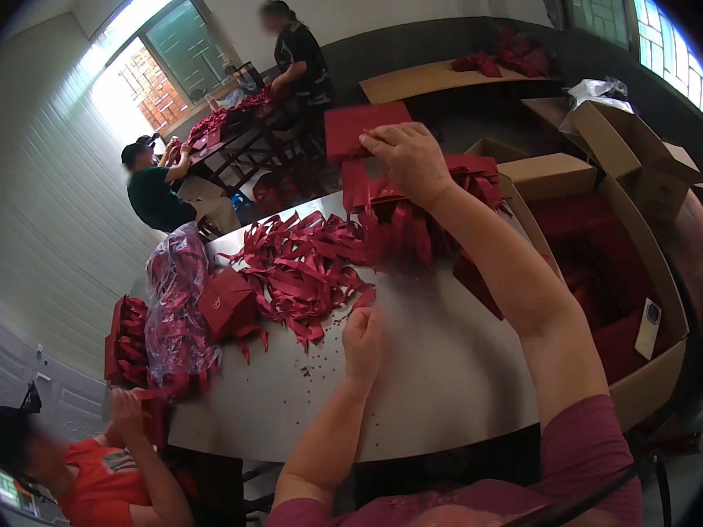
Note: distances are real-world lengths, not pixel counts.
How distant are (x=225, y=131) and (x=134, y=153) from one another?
2.180 ft

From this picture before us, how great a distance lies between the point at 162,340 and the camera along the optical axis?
521 millimetres

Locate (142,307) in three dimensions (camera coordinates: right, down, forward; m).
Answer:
(-0.699, 0.137, 0.699)

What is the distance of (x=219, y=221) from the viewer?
1.822 meters

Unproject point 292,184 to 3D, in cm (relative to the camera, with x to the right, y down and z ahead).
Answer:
(-41.1, -55.7, 182.1)

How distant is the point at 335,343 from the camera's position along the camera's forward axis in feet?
1.688

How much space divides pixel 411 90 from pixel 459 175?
1.487 meters

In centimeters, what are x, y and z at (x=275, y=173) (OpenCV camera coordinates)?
(-54.5, -65.6, 183.5)

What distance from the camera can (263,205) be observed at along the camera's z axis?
194.2 centimetres

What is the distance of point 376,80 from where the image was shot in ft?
6.151

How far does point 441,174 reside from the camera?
1.076ft

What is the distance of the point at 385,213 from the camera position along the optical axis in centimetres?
48.2

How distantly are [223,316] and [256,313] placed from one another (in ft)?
0.254

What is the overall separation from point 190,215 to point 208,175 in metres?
0.687

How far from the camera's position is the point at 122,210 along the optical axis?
139.2cm

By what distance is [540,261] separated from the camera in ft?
0.809
